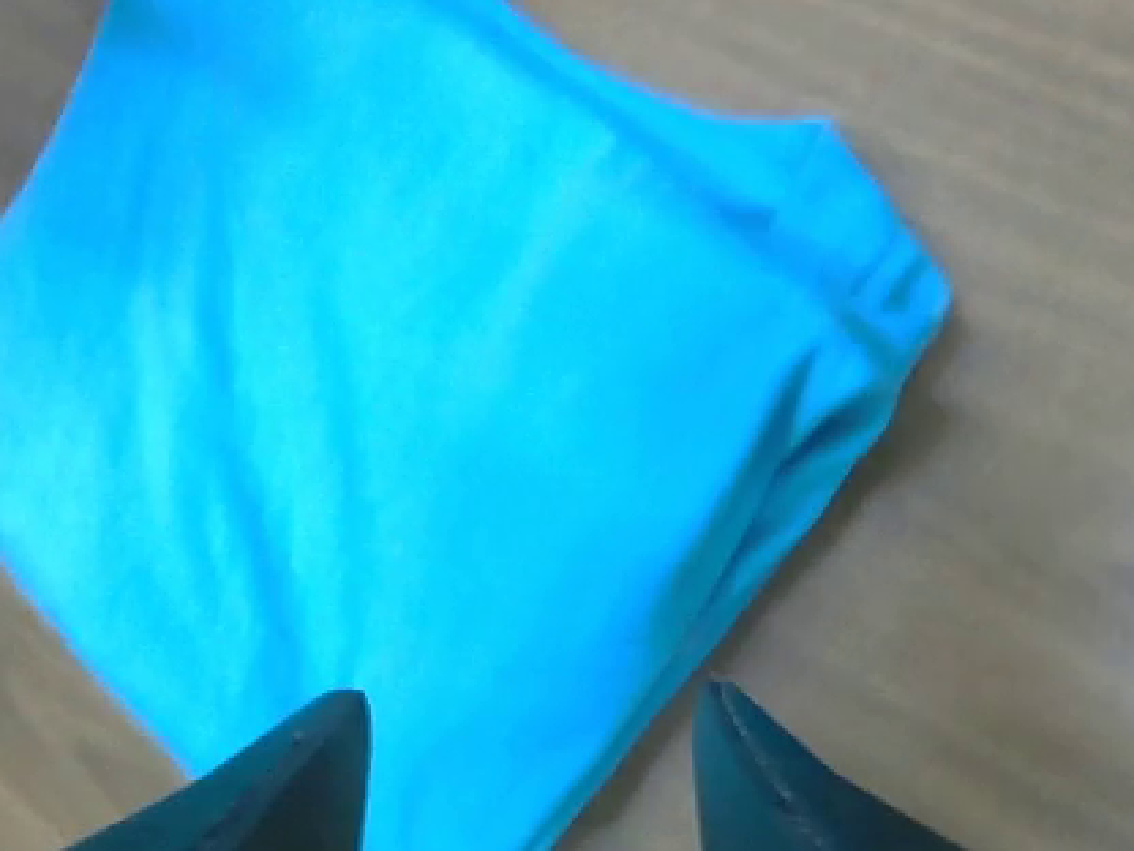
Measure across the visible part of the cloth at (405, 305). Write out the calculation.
True span ≈ 20.5 cm
Opposite edges: (104, 682), (594, 69)
Span in the image = √((594 − 104)² + (682 − 69)²) = 785 px
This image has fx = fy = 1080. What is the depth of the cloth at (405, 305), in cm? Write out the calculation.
Distance = focal length × true span ÷ span in the image = 1080 × 20.5 ÷ 785 = 28.2 cm
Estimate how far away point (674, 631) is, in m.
0.229
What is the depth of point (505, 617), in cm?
25.3
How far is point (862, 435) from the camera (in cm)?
21.9
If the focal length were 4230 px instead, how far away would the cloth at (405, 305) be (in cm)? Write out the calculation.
Distance = focal length × true span ÷ span in the image = 4230 × 20.5 ÷ 785 = 110.5 cm
